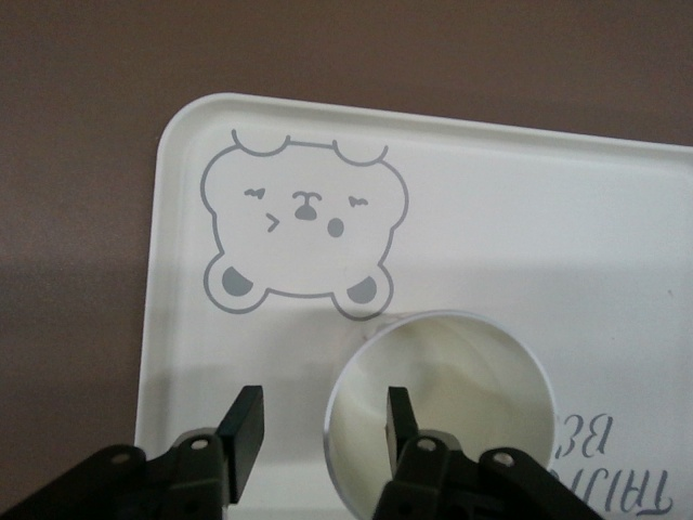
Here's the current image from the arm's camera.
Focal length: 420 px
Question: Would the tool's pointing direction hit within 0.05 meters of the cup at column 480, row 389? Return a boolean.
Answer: false

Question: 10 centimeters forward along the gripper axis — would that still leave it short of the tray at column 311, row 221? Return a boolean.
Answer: false

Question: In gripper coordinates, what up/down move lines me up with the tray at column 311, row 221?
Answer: 0.079 meters up

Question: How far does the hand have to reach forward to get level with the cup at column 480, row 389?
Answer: 0.032 meters

